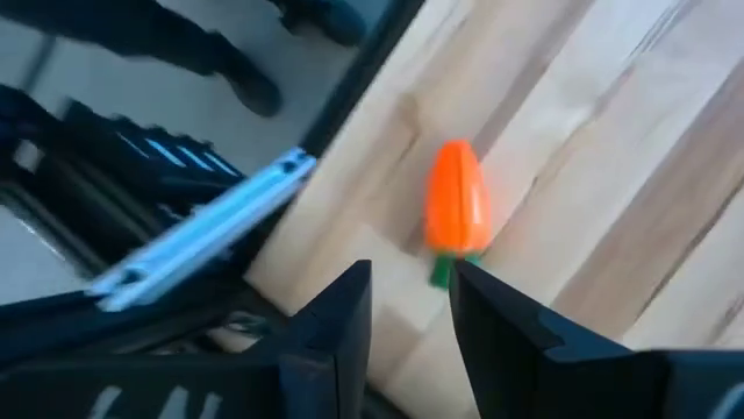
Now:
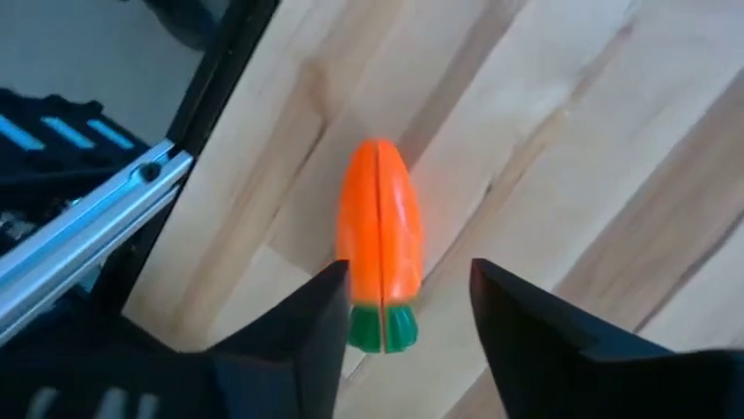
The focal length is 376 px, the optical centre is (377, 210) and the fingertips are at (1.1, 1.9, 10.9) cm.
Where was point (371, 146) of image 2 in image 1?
[454, 144]
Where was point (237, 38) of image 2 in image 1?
[358, 79]
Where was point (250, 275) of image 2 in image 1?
[352, 246]
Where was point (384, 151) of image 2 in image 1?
[464, 146]
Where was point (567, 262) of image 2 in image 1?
[598, 233]
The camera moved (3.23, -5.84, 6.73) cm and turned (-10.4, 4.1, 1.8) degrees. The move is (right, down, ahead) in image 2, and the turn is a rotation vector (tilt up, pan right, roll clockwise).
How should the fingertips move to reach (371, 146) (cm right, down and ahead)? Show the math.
Same point in image 1: (454, 144)
Lens distortion: small
Without the rotation = (454, 144) rotated by (10.4, -4.1, -1.8) degrees = (426, 70)
Shift in y = 70 − 146 = -76 px
Pixels from centre = 70 − 210 = -140 px
Depth = (focal length × move down − pixels from centre × move ahead) / shift = (376 × (-5.84) − (-140) × 6.73) / (-76) = (-2195.84 − (-942.2)) / (-76) = -1253.64 / (-76) = 16.5 cm
Right of the camera = (x − centre x) × depth / focal length = (371 − 377) × 16.5 / 376 = -0.3 cm
Down from the camera = (y − centre y) × depth / focal length = (146 − 210) × 16.5 / 376 = -2.8 cm
Offset = (right, down, depth) − fingertips = (-0.3, -2.8, 16.5) − (1.1, 1.9, 10.9) = (-1.4, -4.7, 5.6) cm
Would closing now pinch that exact spot? no
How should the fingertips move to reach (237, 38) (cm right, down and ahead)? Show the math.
Same point in image 1: (358, 79)
Lens distortion: small
Without the rotation = (358, 79) rotated by (10.4, -4.1, -1.8) degrees = (322, -4)
Shift in x = 322 − 237 = 85 px
Pixels from centre = 322 − 377 = -55 px
Depth = (focal length × move right − pixels from centre × move ahead) / shift = (376 × 3.23 − (-55) × 6.73) / 85 = (1214.48 − (-370.15)) / 85 = 1584.63 / 85 = 18.6 cm
Right of the camera = (x − centre x) × depth / focal length = (237 − 377) × 18.6 / 376 = -6.9 cm
Down from the camera = (y − centre y) × depth / focal length = (38 − 210) × 18.6 / 376 = -8.5 cm
Offset = (right, down, depth) − fingertips = (-6.9, -8.5, 18.6) − (1.1, 1.9, 10.9) = (-8.0, -10.4, 7.7) cm
Would closing now pinch that exact spot? no
